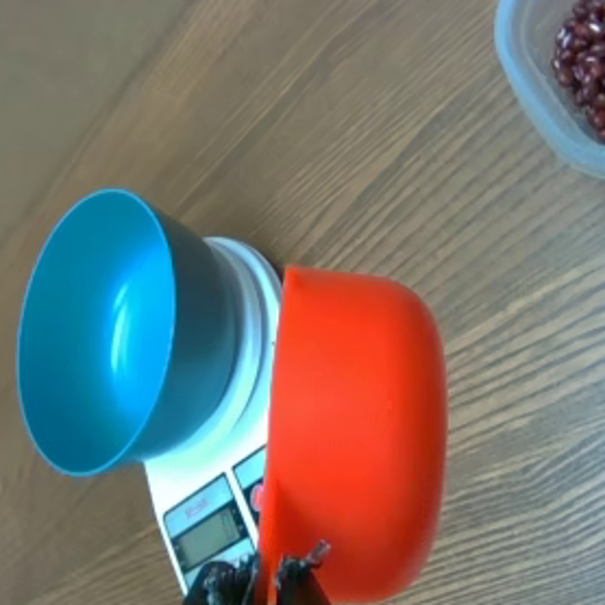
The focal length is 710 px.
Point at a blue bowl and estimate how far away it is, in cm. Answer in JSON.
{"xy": [129, 316], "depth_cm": 48.1}
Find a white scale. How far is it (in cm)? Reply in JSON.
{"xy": [205, 475], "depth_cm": 43.9}
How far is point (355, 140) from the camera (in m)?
0.424
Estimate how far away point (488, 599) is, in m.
0.328
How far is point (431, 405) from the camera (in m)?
0.111
